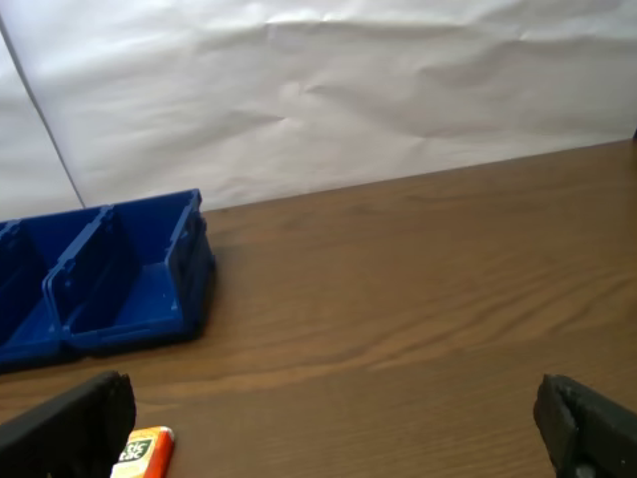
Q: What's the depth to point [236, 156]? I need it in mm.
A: Somewhere near 574 mm.
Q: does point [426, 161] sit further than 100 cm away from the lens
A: no
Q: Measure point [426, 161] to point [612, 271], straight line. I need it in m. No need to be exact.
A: About 0.28 m, straight-line.
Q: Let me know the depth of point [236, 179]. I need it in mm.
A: Depth: 589 mm.
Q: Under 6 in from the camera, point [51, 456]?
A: yes
